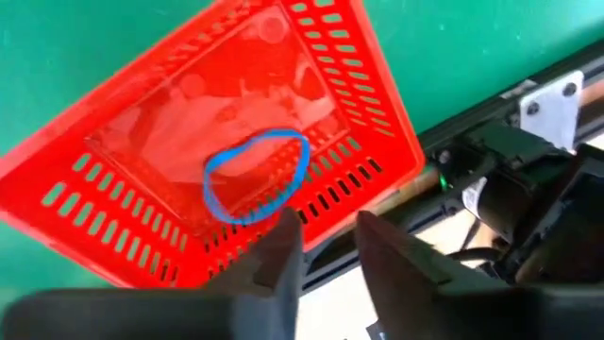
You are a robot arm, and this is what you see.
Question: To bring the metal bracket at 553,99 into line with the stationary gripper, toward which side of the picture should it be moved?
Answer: left

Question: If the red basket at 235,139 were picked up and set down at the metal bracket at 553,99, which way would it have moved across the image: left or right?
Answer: right

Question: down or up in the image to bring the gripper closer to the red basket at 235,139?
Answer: up

